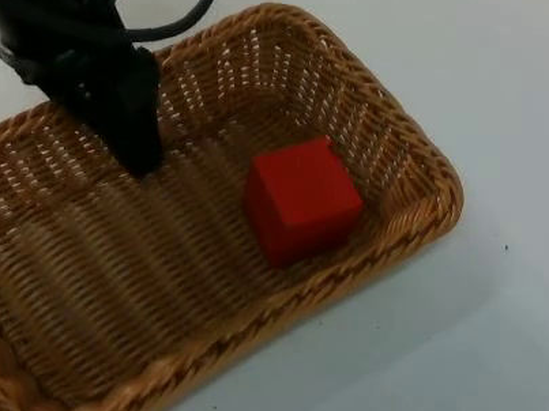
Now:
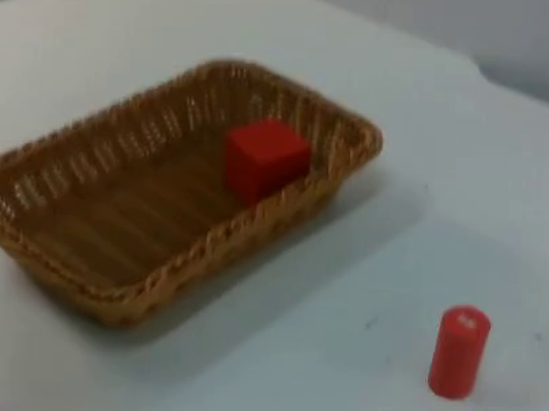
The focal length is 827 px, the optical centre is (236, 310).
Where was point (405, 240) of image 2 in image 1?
[457, 335]
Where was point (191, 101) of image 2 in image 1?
[223, 61]
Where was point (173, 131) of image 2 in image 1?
[192, 102]
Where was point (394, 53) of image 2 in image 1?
out of view
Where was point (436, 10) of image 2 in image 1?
out of view
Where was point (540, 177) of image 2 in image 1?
out of view
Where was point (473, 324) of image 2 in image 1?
out of view
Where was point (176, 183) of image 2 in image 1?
[182, 187]
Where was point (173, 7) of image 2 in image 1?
out of view
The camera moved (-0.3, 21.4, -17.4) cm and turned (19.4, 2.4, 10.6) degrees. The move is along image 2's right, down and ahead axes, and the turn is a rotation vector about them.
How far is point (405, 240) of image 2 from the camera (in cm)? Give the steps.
In image 1: (457, 335)
Lens distortion: small
Corrected for the turn = (457, 335) rotated by (-19.4, -2.4, -10.6) degrees = (460, 584)
Shift in y = 584 − 240 = 344 px
Pixels from centre = 584 − 310 = 274 px
Depth = (focal length × move down − pixels from centre × move ahead) ÷ shift = (827 × 21.4 − 274 × (-17.4)) ÷ 344 = (17697.8 − (-4767.6)) ÷ 344 = 22465.4 ÷ 344 = 65.3 cm
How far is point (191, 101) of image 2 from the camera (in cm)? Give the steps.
In image 1: (223, 61)
Lens distortion: small
Corrected for the turn = (223, 61) rotated by (-19.4, -2.4, -10.6) degrees = (171, 356)
Shift in y = 356 − 101 = 255 px
Pixels from centre = 356 − 310 = 46 px
Depth = (focal length × move down − pixels from centre × move ahead) ÷ shift = (827 × 21.4 − 46 × (-17.4)) ÷ 255 = (17697.8 − (-800.4)) ÷ 255 = 18498.2 ÷ 255 = 72.5 cm
